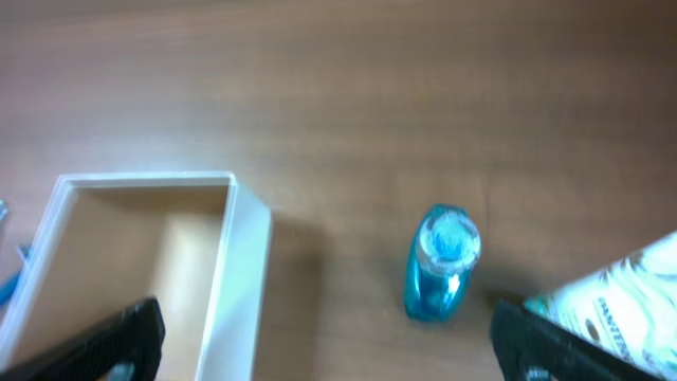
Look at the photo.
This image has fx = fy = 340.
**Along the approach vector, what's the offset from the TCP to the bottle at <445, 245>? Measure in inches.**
Roughly 3.3 inches

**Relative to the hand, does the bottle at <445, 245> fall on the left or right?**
Right

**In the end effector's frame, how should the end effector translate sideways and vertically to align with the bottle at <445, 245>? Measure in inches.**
Right by 2.3 inches, down by 1.2 inches

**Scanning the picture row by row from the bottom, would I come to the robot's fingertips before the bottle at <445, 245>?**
Yes

